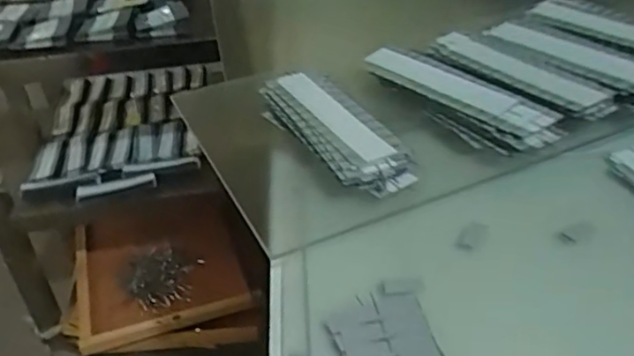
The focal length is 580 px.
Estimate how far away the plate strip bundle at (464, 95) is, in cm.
40.5
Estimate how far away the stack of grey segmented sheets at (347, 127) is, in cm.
38.4
